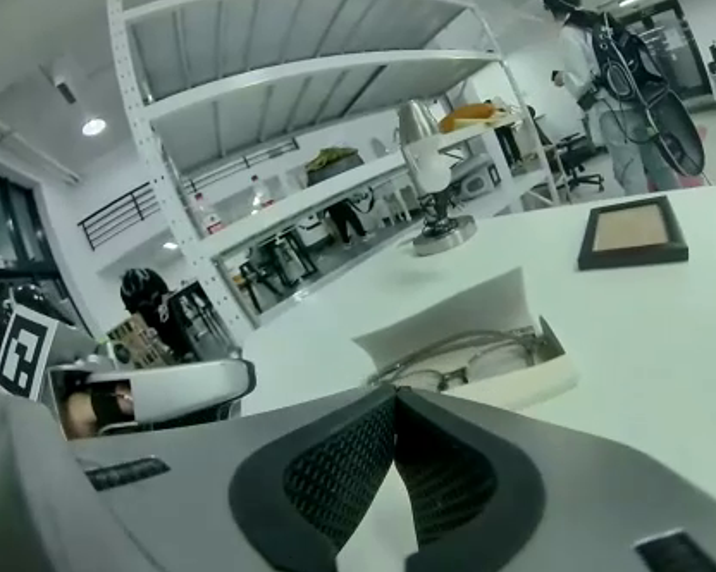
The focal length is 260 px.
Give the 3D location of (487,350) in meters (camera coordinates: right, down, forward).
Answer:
(0.100, 0.053, 0.187)

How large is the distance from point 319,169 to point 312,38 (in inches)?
30.56

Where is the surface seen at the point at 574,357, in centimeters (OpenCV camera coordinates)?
(15.3, 5.7, 14.8)

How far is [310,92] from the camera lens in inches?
35.78

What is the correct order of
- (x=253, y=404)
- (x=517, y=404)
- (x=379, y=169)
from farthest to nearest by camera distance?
1. (x=379, y=169)
2. (x=253, y=404)
3. (x=517, y=404)

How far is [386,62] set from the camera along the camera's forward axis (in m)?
0.809

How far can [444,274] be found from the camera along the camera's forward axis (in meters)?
0.399

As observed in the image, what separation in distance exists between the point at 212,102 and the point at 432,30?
1.648m

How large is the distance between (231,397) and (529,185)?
5.568 feet

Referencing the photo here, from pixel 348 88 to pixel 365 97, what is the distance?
185 mm

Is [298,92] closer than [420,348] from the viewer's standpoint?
No

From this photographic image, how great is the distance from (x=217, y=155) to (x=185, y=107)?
547 millimetres

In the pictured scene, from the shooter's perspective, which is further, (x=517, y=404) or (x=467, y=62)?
(x=467, y=62)

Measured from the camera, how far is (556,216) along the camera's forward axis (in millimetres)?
353

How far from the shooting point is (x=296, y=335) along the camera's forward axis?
502 mm

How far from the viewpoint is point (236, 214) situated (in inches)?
217.46

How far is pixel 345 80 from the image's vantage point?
919 mm

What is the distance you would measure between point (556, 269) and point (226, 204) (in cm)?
634.6

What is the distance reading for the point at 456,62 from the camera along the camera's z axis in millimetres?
1034

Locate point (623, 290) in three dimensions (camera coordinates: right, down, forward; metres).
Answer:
(0.230, 0.011, 0.158)

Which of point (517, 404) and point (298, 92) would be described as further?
point (298, 92)

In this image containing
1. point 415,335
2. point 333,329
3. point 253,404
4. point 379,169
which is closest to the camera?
point 415,335

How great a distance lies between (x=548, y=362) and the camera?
0.141 metres
